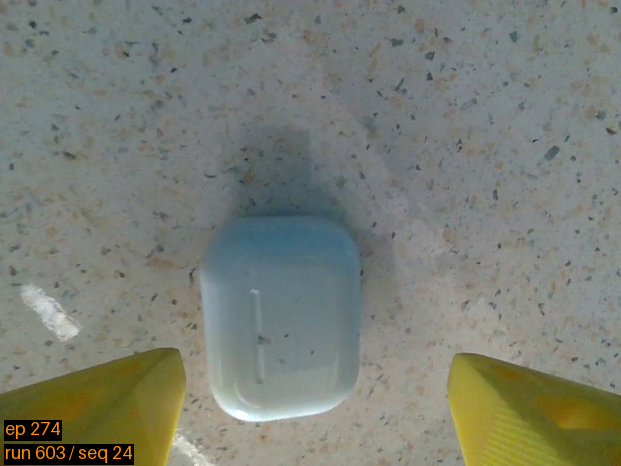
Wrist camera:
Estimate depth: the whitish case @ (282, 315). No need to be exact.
From the lens, the whitish case @ (282, 315) is about 100 millimeters away.
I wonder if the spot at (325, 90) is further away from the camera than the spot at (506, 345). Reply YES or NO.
NO
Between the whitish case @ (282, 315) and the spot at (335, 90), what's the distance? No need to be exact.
Between the whitish case @ (282, 315) and the spot at (335, 90), the distance is 66 millimeters.
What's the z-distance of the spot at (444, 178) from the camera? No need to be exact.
From the viewpoint of this photo, the spot at (444, 178) is 119 millimeters away.
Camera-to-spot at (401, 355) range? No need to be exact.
The camera depth at the spot at (401, 355) is 129 millimeters.
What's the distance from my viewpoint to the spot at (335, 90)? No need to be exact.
Seen from the camera, the spot at (335, 90) lies at a depth of 111 millimeters.
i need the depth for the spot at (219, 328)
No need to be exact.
In camera coordinates, the spot at (219, 328) has a depth of 101 millimeters.
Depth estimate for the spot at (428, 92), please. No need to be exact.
The spot at (428, 92) appears at a camera distance of 114 millimeters.
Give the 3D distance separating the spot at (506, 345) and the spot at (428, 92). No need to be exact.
The direct distance between the spot at (506, 345) and the spot at (428, 92) works out to 91 millimeters.
